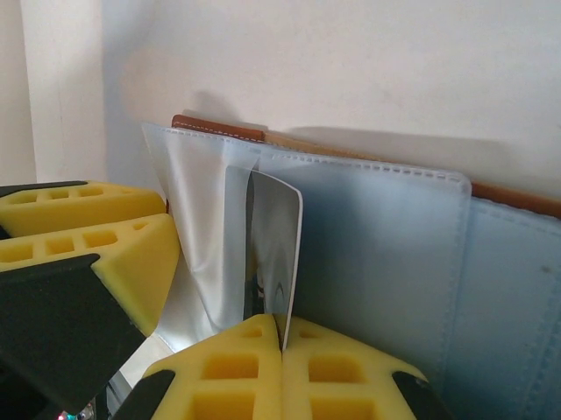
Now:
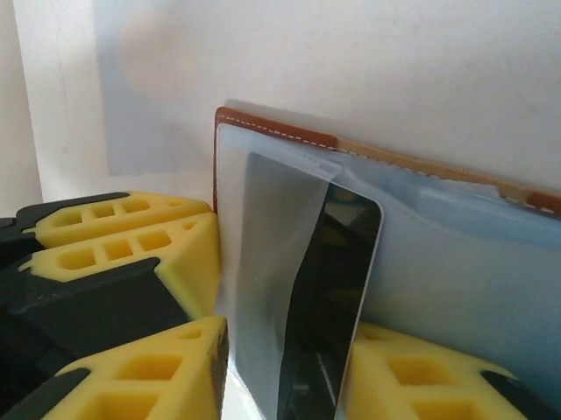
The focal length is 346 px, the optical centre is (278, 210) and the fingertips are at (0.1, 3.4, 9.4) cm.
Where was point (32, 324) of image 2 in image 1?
out of view
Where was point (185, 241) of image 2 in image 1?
[131, 240]
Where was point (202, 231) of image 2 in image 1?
[152, 231]
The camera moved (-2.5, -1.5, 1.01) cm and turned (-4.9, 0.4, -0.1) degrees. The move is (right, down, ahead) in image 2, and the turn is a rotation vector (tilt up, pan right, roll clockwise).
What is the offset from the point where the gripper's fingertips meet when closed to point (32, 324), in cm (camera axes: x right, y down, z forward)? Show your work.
In image 1: out of view, so can't triangulate
Estimated depth ≈ 8.9 cm
Right of the camera = (x − centre x) × depth / focal length = (32 − 278) × 8.9 / 346 = -6.3 cm
Down from the camera = (y − centre y) × depth / focal length = (324 − 210) × 8.9 / 346 = 2.9 cm
Offset = (right, down, depth) − fingertips = (-6.3, 2.9, 8.9) − (0.1, 3.4, 9.4) = (-6.4, -0.5, -0.5) cm
Between the fingers? no
